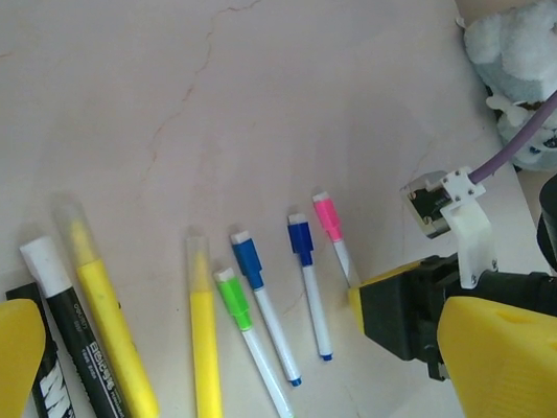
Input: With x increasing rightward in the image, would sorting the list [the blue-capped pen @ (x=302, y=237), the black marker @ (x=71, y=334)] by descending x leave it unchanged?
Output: yes
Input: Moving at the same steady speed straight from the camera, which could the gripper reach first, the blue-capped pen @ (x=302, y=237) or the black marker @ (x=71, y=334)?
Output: the black marker
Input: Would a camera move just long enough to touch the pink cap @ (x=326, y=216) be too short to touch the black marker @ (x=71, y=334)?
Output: no
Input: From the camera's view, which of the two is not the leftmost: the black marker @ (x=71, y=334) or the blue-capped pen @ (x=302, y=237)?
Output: the blue-capped pen
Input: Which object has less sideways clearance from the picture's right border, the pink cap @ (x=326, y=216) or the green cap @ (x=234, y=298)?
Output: the pink cap
